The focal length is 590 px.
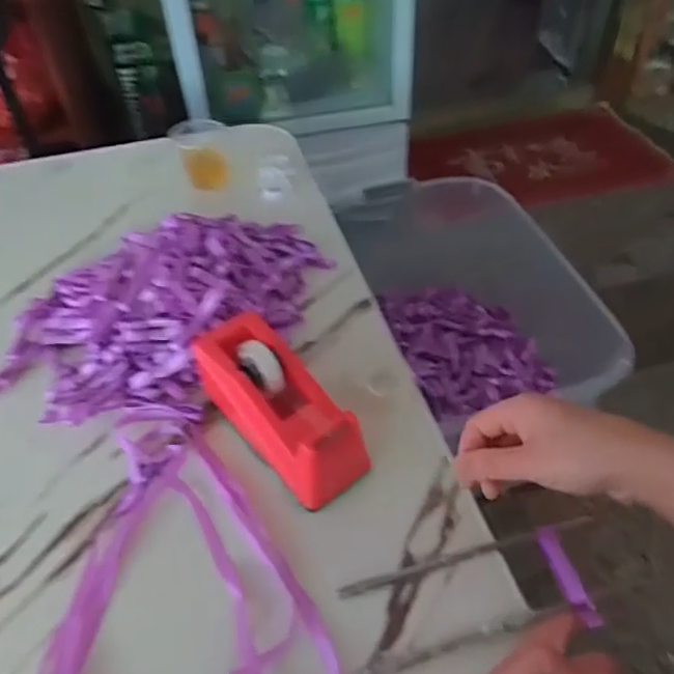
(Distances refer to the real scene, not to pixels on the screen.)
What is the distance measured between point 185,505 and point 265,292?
219mm

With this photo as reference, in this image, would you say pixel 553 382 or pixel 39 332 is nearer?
pixel 39 332

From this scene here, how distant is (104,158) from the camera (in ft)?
2.689

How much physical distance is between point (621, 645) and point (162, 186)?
1098 millimetres

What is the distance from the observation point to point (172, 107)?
176.8 cm

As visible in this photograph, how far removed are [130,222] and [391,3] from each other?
1257mm

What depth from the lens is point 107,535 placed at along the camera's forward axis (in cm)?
41.5

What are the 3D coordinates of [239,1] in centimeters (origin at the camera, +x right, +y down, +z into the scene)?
(-30.8, -105.6, 185.2)

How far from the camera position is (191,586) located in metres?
0.388

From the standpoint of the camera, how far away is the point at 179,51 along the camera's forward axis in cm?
149.0

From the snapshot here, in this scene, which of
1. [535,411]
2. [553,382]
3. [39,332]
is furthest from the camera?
[553,382]

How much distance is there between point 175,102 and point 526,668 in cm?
179.8

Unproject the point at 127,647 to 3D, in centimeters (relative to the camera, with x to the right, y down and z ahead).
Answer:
(-13.0, 19.2, 36.5)

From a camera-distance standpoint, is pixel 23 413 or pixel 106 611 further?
pixel 23 413

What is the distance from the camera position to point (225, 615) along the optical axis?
1.221 feet

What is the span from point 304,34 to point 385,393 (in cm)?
134.7

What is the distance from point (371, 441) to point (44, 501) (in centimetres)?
25.2

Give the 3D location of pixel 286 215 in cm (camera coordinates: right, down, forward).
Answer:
(-6.0, -14.4, 69.6)

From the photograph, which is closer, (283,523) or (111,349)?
(283,523)

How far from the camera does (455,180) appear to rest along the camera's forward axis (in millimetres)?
1020

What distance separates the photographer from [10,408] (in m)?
0.545

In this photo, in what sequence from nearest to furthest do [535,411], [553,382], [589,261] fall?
[535,411] < [553,382] < [589,261]

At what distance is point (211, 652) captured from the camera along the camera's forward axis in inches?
14.14
